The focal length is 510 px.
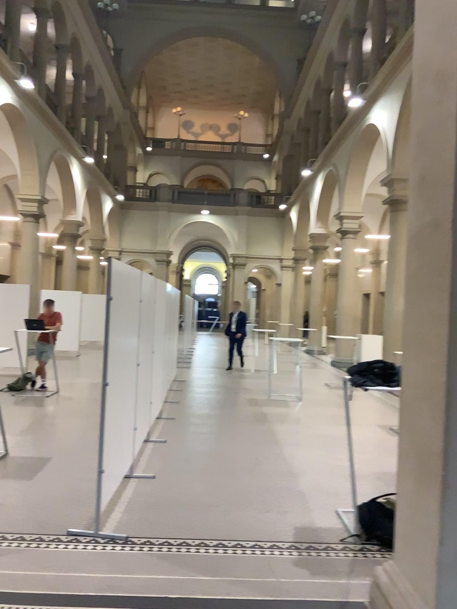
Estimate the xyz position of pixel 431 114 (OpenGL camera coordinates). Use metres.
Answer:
(1.02, 0.92, -2.54)

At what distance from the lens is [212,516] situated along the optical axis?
386 cm

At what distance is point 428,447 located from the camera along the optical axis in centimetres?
237

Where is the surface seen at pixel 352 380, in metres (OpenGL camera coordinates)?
(0.89, -0.59, -3.64)

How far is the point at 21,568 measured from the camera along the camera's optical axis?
9.90ft

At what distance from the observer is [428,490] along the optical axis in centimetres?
235

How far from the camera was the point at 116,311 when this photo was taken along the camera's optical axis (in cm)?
381

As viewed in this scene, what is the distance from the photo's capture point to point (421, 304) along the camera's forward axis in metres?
2.52

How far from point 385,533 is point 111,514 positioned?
6.55 feet

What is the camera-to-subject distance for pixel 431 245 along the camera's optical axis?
2465 millimetres

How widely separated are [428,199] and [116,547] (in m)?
2.85

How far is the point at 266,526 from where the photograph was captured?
146 inches

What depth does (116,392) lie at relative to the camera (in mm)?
4008

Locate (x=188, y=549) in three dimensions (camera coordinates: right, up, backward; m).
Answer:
(-0.26, -1.65, -3.33)

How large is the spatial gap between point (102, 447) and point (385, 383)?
206 centimetres

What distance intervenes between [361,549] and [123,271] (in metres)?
2.60

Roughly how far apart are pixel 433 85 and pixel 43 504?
3909 millimetres
